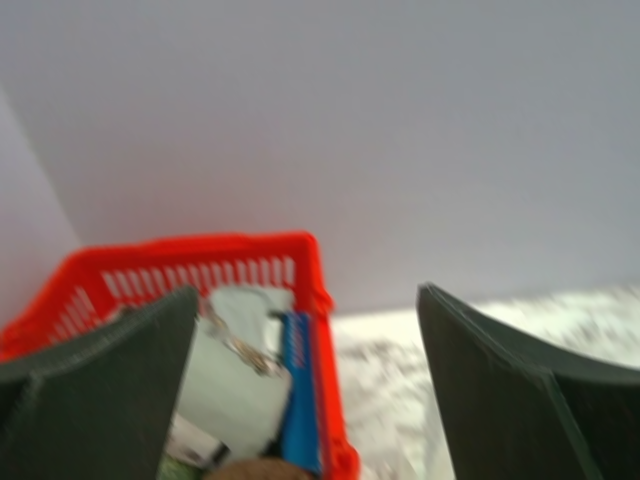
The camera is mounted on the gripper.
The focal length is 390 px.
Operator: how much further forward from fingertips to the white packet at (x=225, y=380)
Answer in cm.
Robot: 4.4
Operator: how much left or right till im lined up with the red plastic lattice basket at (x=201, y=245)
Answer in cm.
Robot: left by 15.1
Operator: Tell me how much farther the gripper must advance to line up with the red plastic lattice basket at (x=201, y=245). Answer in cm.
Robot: 24.4
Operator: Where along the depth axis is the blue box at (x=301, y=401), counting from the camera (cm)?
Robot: 37.4
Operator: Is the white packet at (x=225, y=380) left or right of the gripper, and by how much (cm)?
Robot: left by 7.7
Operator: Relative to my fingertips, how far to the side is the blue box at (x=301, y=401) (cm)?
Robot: left by 1.4
